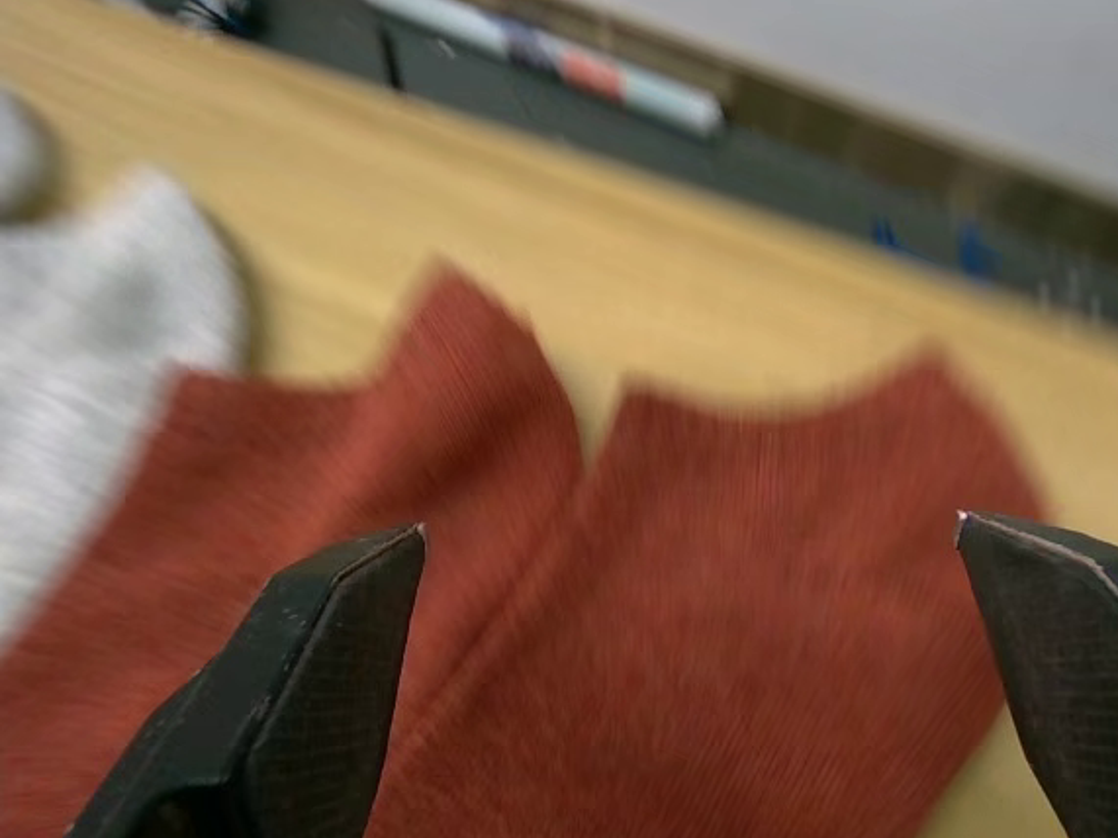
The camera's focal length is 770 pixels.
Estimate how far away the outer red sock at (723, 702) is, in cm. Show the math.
Real size ≈ 8.4 cm
Edges: (527, 577), (919, 828)
Size in the image = √((919 − 527)² + (828 − 577)²) = 465 px
Depth = focal length × real size ÷ size in the image = 770 × 8.4 ÷ 465 = 13.9 cm
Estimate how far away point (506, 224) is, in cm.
19.9
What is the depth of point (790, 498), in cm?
15.9
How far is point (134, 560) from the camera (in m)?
0.16
